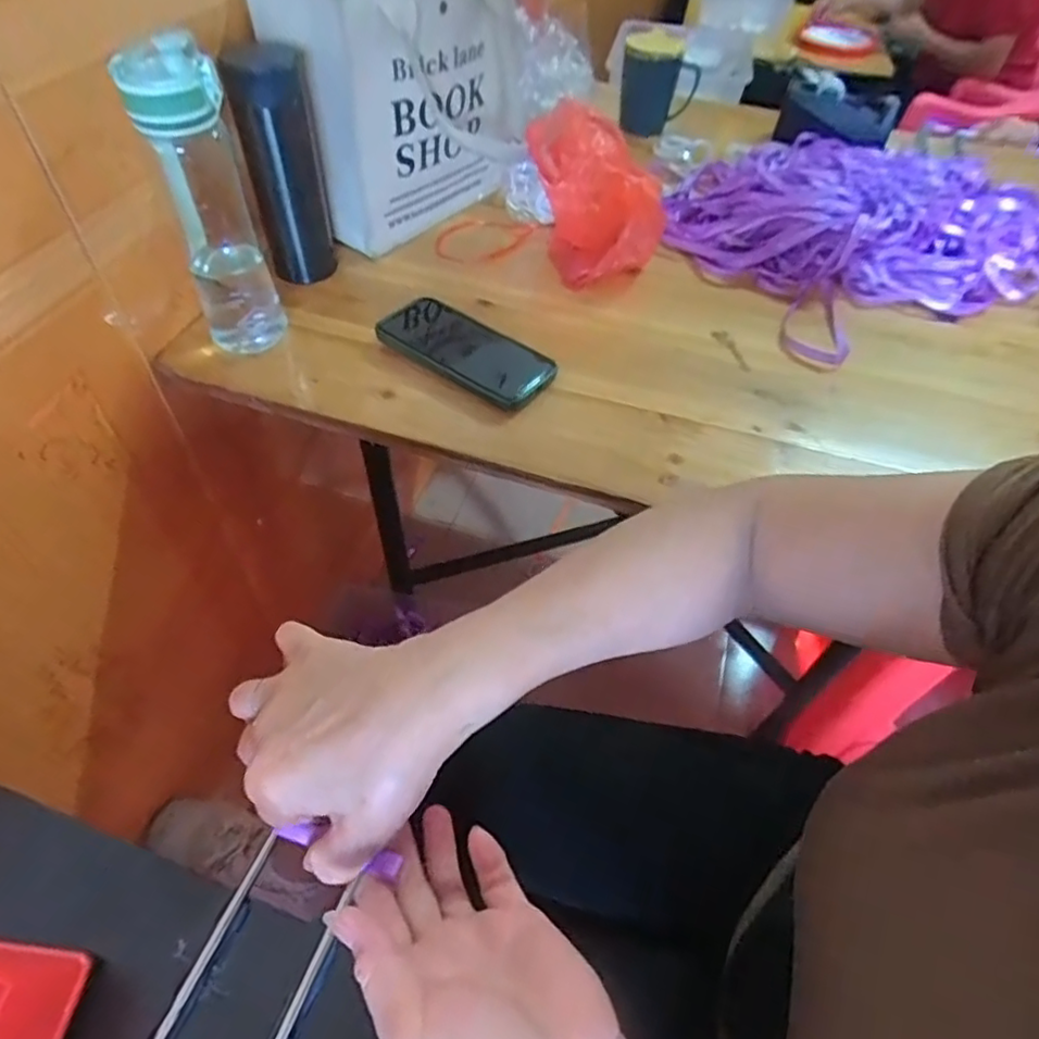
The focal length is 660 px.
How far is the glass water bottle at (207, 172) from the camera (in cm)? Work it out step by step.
Edge pixels: (147, 36), (268, 348)
Actual size ≈ 27.4 cm
Size in the image = √((268 − 147)² + (348 − 36)²) = 335 px
Distance = focal length × actual size ÷ size in the image = 660 × 27.4 ÷ 335 = 54.0 cm
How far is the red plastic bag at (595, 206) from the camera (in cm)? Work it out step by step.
Edge pixels: (569, 99), (607, 279)
Actual size ≈ 18.8 cm
Size in the image = √((607 − 569)² + (279 − 99)²) = 184 px
Distance = focal length × actual size ÷ size in the image = 660 × 18.8 ÷ 184 = 67.4 cm
